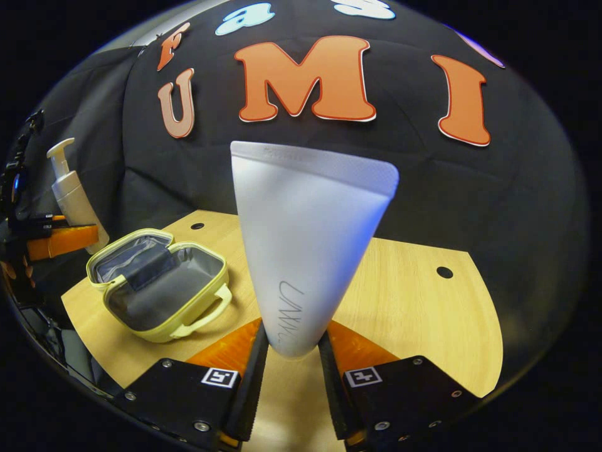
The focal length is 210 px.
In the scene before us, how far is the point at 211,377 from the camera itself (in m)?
0.058

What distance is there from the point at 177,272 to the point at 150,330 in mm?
230

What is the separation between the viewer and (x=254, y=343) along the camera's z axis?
0.101 meters

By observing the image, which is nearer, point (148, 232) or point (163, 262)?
point (163, 262)

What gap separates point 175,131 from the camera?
0.603 metres

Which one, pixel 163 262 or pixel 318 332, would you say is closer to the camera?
pixel 318 332

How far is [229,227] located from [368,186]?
695mm

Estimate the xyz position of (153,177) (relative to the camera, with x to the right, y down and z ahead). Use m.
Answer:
(-0.681, -0.283, 0.770)

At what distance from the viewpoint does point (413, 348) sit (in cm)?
27.2

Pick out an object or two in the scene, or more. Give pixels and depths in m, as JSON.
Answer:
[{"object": "white tube", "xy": [306, 245], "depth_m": 0.060}]

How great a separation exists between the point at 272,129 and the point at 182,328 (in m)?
0.584

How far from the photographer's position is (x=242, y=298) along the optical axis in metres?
0.397

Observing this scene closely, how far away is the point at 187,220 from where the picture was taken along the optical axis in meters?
0.747

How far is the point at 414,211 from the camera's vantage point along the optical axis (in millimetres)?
548

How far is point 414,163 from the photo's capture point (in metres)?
0.469

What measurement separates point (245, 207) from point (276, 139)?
1.815 feet

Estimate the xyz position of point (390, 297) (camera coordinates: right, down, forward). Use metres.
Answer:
(0.198, 0.170, 0.395)

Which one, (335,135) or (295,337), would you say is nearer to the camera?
(295,337)
